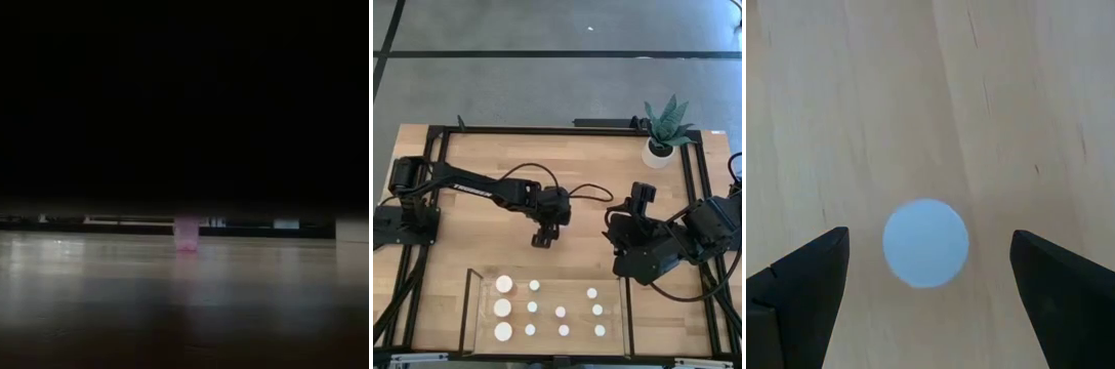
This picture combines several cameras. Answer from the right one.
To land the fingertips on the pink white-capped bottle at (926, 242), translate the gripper 0.3 cm to the left, 0.6 cm up and 0.9 cm back.
